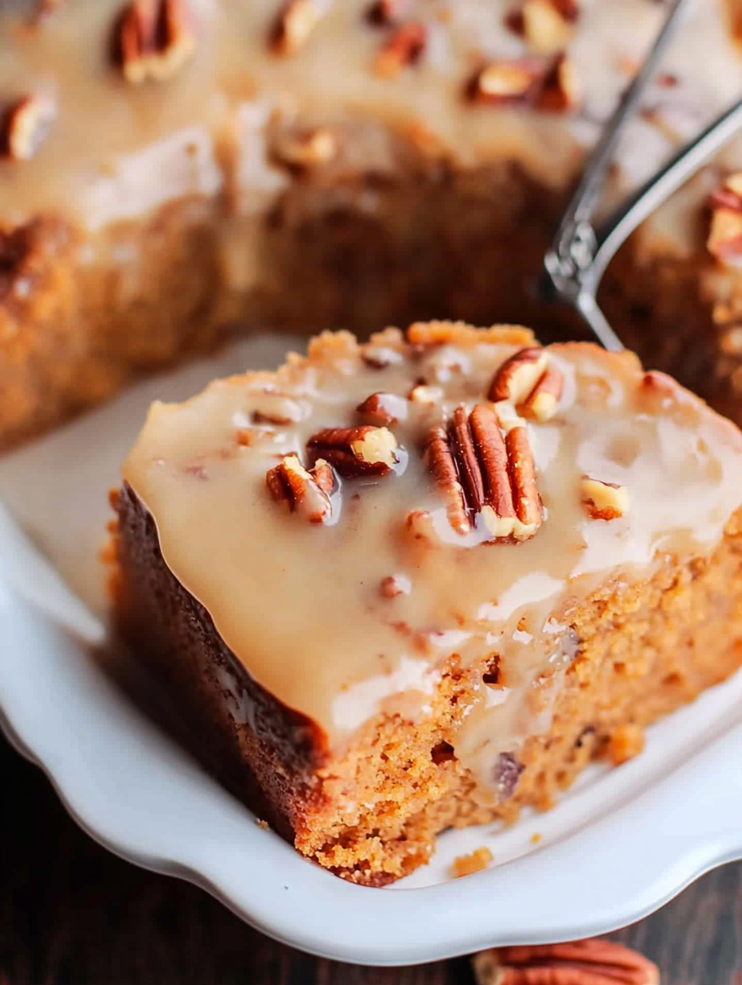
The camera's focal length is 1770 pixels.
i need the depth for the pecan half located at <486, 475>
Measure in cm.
26.8 centimeters
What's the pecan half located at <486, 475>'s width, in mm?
15 millimeters
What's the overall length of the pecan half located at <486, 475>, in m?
0.022 meters
